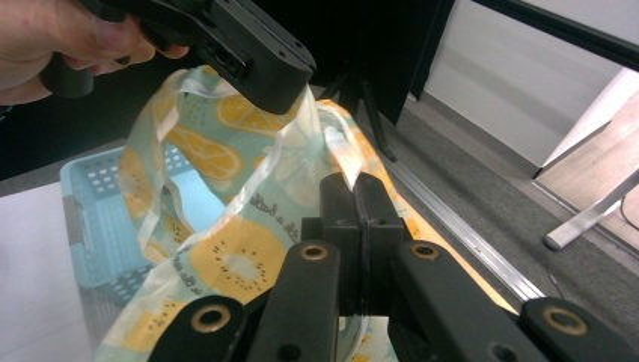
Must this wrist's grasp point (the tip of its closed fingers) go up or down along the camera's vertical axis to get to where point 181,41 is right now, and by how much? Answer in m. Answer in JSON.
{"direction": "up", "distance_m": 0.058}

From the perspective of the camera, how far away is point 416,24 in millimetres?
1270

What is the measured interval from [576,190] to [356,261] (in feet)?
6.231

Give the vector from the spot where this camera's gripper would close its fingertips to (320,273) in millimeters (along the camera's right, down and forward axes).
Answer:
(-9, 12, -48)

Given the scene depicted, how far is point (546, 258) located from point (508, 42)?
0.943 meters

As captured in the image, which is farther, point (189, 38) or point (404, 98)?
point (404, 98)

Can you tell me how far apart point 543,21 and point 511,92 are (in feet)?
2.704

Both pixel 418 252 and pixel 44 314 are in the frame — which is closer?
pixel 418 252

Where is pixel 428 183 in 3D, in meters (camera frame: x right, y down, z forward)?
(0.510, 0.013, 1.518)

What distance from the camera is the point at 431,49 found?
177.9cm

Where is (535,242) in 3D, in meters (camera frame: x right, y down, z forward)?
(0.871, 0.248, 1.305)

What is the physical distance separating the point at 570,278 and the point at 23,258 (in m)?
1.548

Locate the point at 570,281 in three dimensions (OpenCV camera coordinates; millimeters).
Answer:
(922, 370, 1190)

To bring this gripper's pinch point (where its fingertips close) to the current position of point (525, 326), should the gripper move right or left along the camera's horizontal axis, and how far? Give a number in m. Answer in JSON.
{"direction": "right", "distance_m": 0.027}

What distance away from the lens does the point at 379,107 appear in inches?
65.45

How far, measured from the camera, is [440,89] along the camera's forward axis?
6.131ft

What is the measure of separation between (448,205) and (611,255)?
2.081 ft

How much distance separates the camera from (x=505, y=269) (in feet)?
3.930

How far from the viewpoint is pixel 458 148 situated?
170.5cm

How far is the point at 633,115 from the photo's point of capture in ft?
6.614

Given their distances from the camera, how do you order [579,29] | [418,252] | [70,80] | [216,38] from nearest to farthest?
1. [418,252]
2. [216,38]
3. [70,80]
4. [579,29]

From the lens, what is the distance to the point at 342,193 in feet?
0.326

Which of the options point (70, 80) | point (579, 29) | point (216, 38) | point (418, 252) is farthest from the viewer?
point (579, 29)

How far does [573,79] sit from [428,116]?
0.694 meters

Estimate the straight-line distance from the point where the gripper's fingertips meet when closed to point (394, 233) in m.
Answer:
0.035

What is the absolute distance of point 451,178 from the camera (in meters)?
1.547

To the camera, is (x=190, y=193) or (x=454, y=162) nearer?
(x=190, y=193)
